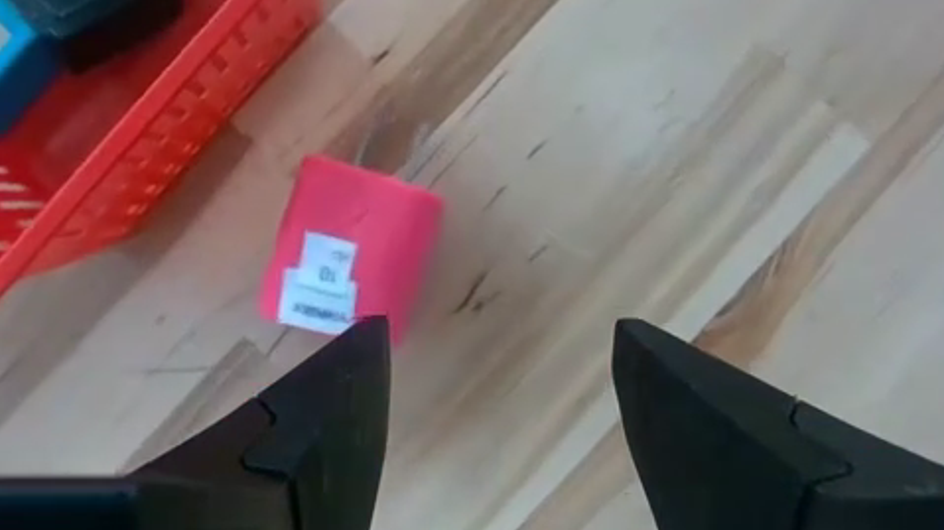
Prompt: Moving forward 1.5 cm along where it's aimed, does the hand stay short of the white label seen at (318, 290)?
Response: yes

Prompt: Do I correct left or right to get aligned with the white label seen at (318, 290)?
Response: left

